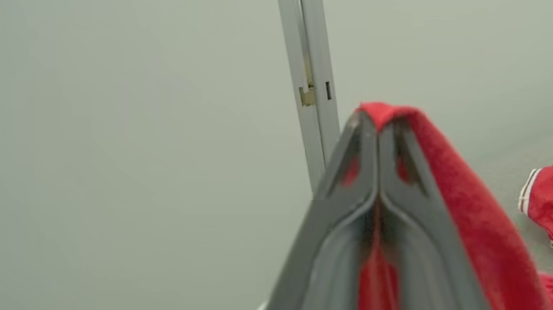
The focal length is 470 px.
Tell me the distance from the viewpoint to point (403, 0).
Depth: 889 mm.
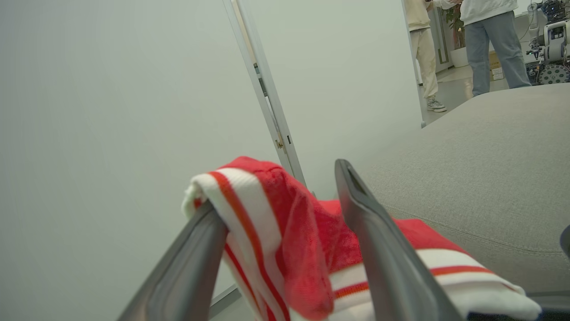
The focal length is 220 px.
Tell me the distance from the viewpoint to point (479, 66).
Depth: 1860 mm.
